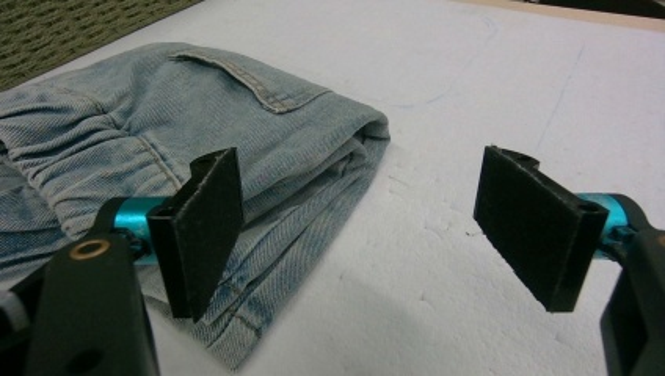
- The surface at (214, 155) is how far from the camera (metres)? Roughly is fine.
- Depth: 0.10 metres.
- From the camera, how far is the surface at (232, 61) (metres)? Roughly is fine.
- That's 0.20 metres.
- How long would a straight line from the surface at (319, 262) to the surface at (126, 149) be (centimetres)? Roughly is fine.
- That's roughly 10 centimetres.
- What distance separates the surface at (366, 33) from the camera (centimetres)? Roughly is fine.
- About 34 centimetres.
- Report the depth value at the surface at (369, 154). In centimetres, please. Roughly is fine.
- The camera is 20 centimetres from the surface at (369, 154).
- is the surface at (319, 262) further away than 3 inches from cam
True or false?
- True
